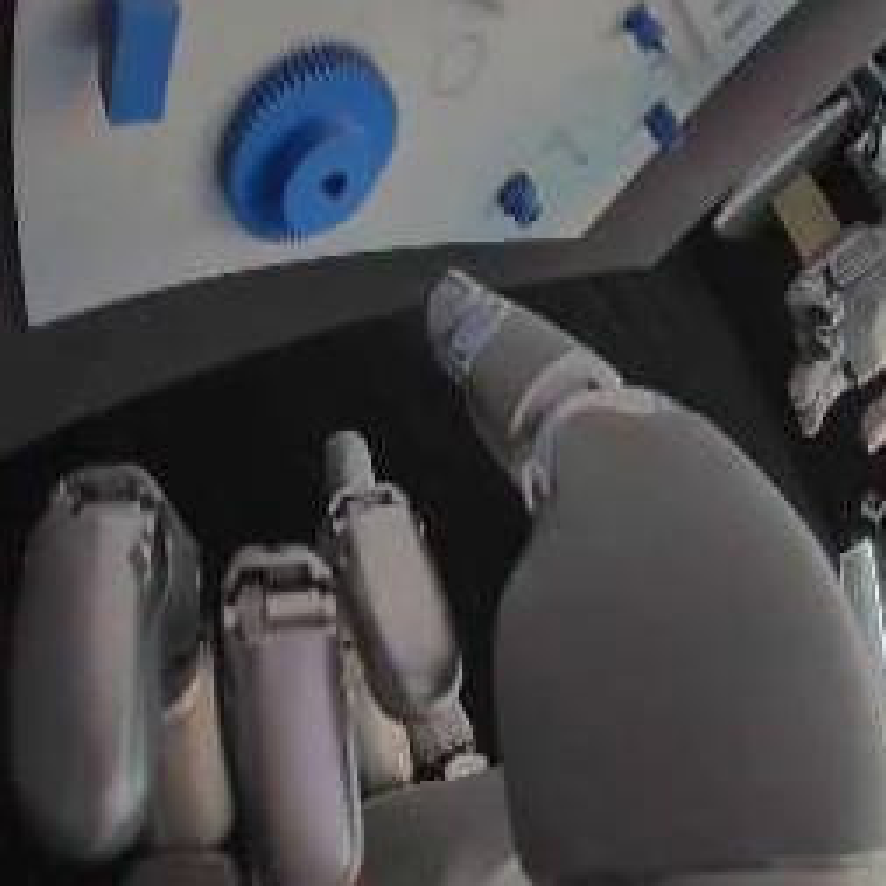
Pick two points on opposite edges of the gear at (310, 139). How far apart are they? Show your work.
Actual size ≈ 5.9 cm
Opposite edges: (249, 232), (366, 57)
Size in the image = sqrt((366 - 249)^2 + (232 - 57)^2) = 211 px
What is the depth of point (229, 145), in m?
0.118
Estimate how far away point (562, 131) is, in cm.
23.4
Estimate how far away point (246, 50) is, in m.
0.096
